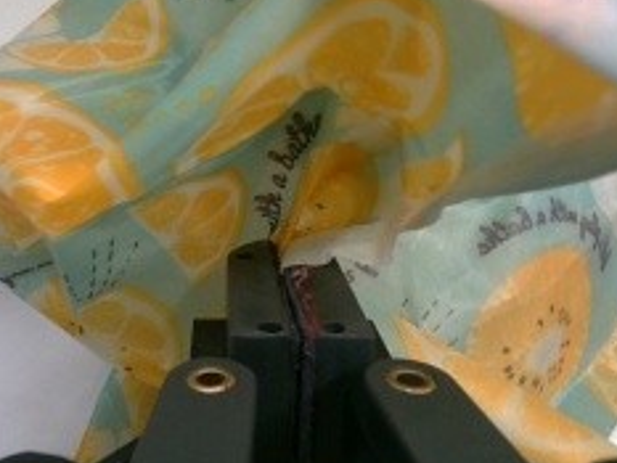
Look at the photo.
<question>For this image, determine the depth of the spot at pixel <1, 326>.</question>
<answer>That's 19.4 cm.</answer>
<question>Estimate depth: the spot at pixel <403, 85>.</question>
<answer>Estimated at 8.9 cm.</answer>
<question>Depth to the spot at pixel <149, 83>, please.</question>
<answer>Around 9.5 cm.</answer>
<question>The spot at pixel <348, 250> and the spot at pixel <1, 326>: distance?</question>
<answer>They're about 14.8 cm apart.</answer>
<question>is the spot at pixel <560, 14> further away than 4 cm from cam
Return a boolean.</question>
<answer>True</answer>
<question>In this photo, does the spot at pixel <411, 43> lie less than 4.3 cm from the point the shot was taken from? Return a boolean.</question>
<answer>False</answer>
